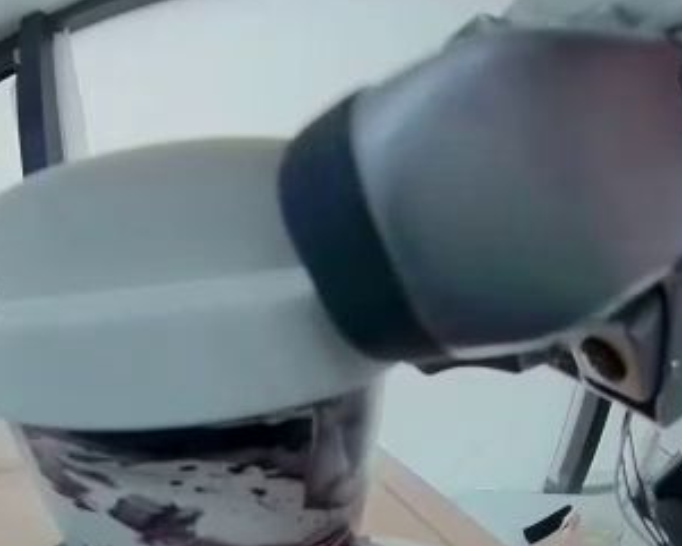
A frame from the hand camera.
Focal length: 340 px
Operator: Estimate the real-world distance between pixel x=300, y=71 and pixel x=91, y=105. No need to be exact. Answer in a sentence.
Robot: I'd say 62 centimetres.
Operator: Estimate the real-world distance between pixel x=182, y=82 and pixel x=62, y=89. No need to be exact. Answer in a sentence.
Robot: I'd say 39 centimetres.
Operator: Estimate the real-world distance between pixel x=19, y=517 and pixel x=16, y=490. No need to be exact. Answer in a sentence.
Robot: I'd say 4 centimetres.
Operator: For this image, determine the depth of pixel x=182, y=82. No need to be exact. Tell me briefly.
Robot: Around 91 centimetres.
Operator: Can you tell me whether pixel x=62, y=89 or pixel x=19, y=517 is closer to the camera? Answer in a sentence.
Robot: Pretty sure it's pixel x=19, y=517.
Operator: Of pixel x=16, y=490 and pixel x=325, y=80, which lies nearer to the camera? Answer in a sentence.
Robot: Pixel x=16, y=490 is closer.
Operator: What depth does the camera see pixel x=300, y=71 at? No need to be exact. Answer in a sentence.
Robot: Pixel x=300, y=71 sits about 95 centimetres away.
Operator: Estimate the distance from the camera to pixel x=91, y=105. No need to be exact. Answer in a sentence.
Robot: It's 87 centimetres away.
